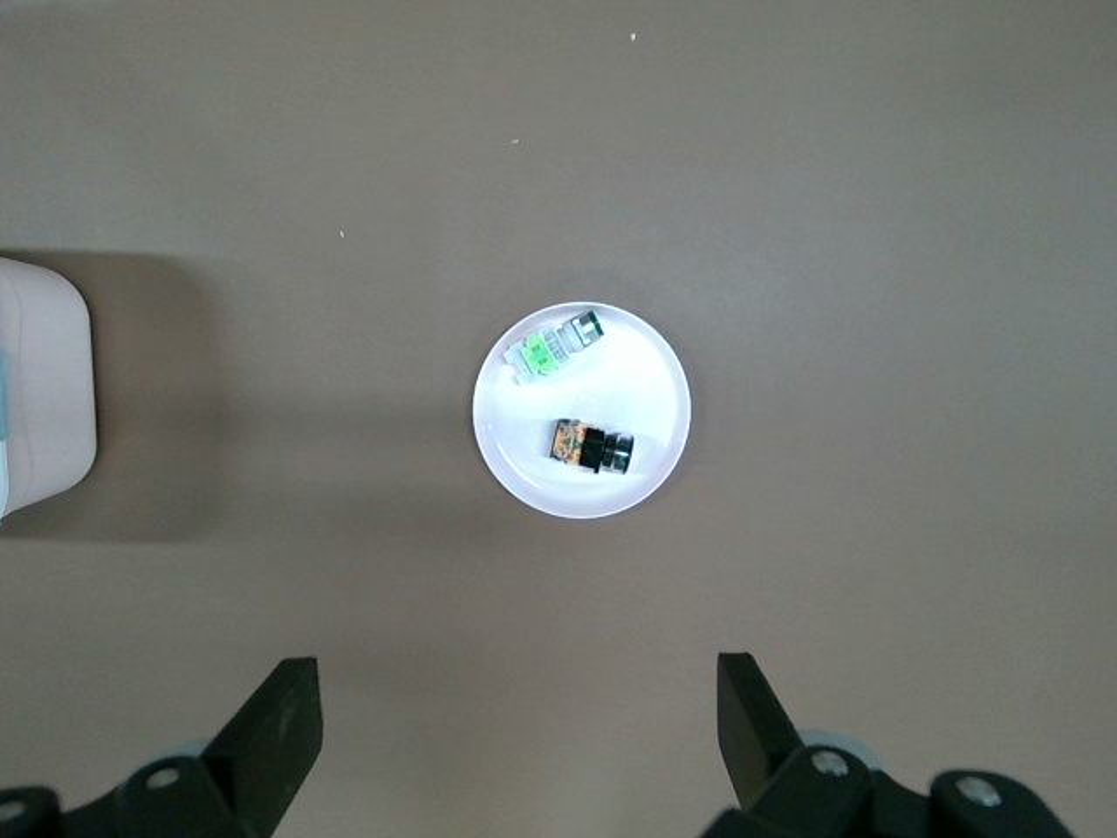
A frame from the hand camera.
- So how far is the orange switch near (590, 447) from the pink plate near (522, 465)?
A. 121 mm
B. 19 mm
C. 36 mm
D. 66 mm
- D. 66 mm
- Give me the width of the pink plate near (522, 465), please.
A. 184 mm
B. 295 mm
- A. 184 mm
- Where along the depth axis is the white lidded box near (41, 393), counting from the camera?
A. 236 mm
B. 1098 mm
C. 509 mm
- C. 509 mm
